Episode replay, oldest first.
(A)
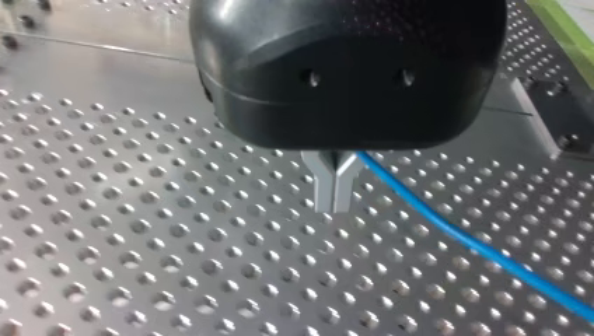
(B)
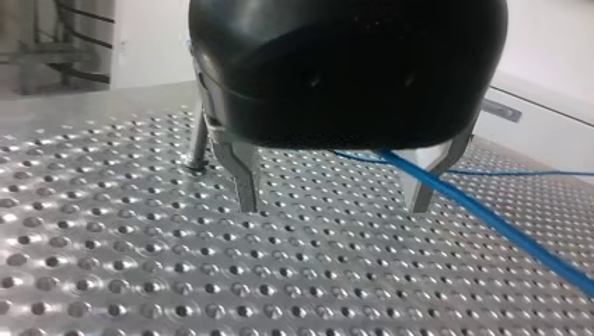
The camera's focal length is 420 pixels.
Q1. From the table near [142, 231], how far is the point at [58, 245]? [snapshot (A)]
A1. The distance is about 1.5 in.

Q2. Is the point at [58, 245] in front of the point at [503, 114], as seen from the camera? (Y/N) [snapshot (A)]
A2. Y

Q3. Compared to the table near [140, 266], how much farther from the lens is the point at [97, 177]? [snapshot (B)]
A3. 2.1 in more distance.

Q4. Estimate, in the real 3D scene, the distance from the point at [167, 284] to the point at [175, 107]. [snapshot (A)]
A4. Around 5.4 in, point to point.

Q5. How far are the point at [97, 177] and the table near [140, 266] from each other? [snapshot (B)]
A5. My estimate is 3.3 in.

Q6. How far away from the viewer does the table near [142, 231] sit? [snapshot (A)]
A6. It's 8.9 in away.

